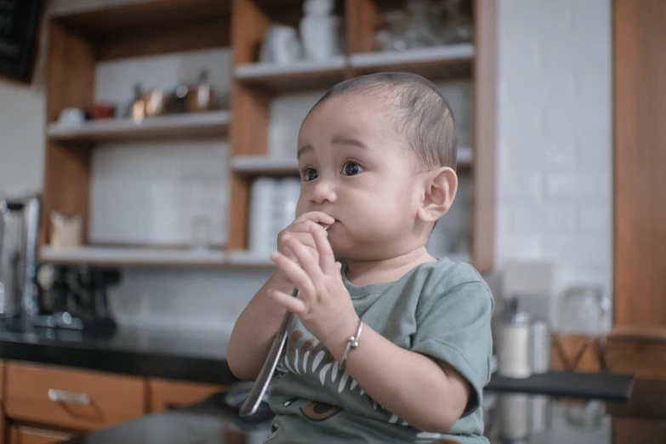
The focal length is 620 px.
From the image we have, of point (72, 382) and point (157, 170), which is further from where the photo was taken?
point (157, 170)

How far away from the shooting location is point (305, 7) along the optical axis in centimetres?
230

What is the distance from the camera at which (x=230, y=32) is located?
2682 mm

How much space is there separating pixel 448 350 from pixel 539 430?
59cm

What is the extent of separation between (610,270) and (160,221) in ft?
6.15

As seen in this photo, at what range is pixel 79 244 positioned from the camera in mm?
2857

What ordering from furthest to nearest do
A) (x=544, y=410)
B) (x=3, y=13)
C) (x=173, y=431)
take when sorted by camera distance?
(x=3, y=13) > (x=544, y=410) > (x=173, y=431)

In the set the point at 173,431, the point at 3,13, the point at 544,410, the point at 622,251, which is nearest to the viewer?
the point at 173,431

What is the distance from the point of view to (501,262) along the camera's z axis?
2.16 meters

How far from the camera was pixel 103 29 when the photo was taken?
9.43ft

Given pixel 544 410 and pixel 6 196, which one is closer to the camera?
pixel 544 410

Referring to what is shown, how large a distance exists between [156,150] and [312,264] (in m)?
2.53

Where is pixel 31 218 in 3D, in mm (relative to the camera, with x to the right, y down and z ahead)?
(-1318, -17, 2729)

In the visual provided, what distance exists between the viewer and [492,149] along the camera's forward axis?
2.14m

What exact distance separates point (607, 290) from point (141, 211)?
1990mm

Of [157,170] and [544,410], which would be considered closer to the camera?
[544,410]

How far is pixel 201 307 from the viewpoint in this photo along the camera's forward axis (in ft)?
8.89

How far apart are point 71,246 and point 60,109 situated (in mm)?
624

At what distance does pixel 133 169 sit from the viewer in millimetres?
2914

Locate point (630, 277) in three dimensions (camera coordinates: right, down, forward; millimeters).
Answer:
(956, 179, 2002)

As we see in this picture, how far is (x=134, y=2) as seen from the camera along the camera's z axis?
2553mm

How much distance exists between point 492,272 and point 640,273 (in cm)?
46

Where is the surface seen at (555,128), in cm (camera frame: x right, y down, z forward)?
(76, -32, 213)
